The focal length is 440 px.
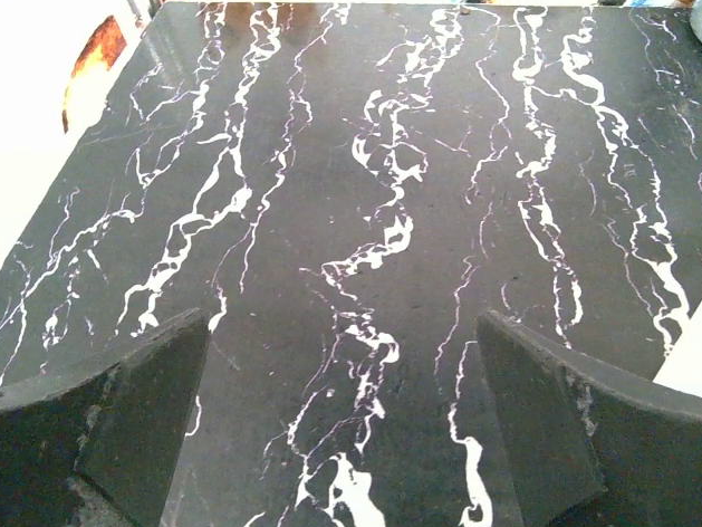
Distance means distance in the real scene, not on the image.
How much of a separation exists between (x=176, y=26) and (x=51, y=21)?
103mm

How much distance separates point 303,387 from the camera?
0.220 m

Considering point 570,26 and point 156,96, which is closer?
point 156,96

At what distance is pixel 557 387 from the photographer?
95mm

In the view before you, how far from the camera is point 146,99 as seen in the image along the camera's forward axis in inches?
13.72

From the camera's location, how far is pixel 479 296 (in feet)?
0.794

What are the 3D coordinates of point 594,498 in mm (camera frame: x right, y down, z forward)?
(45, 44, 81)

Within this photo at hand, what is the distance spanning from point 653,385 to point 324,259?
0.192m

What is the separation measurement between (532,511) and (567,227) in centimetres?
19.6

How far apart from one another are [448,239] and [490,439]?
113 mm

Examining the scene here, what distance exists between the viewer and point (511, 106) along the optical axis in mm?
322

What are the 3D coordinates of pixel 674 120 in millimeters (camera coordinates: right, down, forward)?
(227, -100, 307)

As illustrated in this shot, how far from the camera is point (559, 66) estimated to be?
34.5 cm

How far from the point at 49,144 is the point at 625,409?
456mm

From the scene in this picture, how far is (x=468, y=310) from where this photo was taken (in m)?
0.238

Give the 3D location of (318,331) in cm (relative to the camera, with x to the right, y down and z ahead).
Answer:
(-1.7, 3.6, 23.6)

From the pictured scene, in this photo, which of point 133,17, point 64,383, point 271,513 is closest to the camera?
point 64,383

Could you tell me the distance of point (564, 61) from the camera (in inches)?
13.65

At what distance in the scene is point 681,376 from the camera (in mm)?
208

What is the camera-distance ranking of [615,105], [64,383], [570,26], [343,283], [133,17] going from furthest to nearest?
1. [133,17]
2. [570,26]
3. [615,105]
4. [343,283]
5. [64,383]

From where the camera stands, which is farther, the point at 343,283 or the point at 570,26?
the point at 570,26

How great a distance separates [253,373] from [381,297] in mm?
79

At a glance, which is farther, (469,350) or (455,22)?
(455,22)
